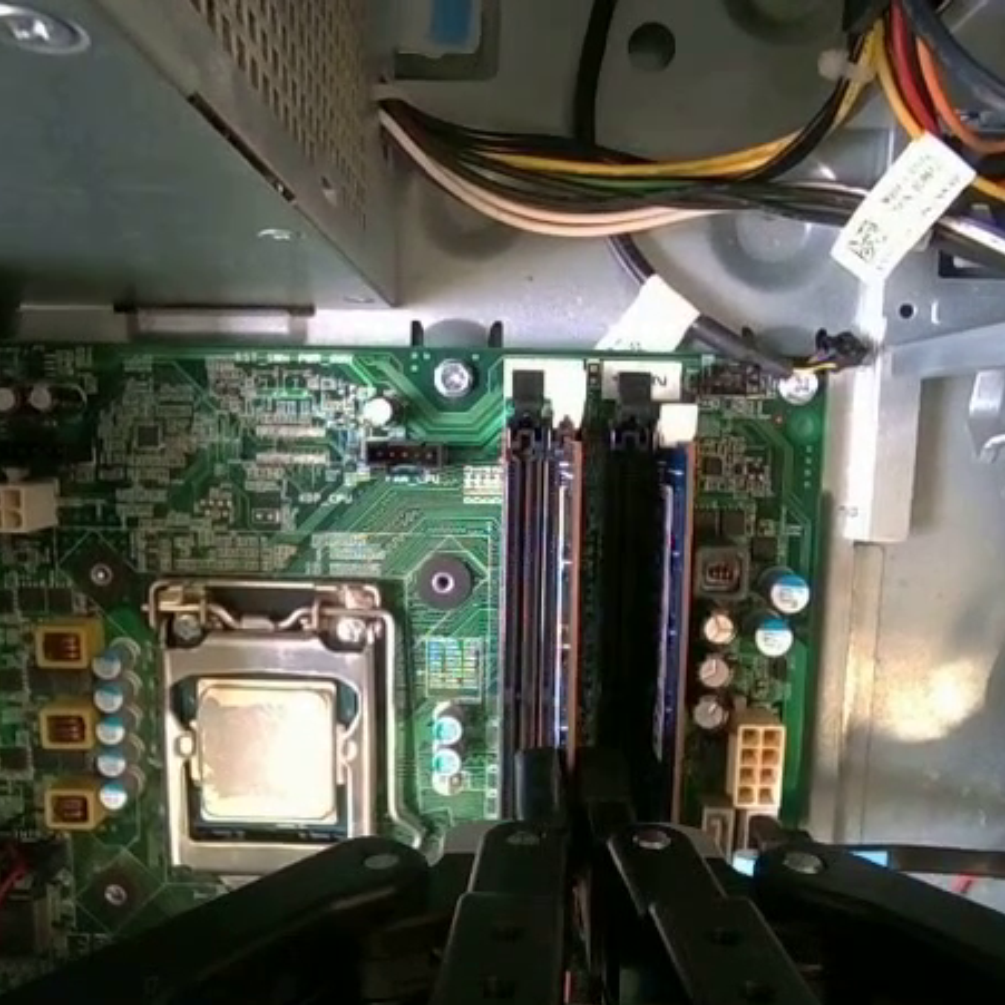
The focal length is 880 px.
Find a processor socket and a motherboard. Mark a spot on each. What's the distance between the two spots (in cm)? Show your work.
Processor socket: at (266, 734), depth ≈ 19.1 cm
Motherboard: at (152, 622), depth ≈ 18.8 cm
Offset in the image plane ≈ 3.4 cm
Depth offset = 19.1 - 18.8 = 0.3 cm
Distance = sqrt(offset in the image plane^2 + depth offset^2) = sqrt(3.4^2 + 0.3^2) = 3.4 cm
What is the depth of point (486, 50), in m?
0.184
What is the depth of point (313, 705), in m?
0.190
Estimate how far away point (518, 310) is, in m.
0.192
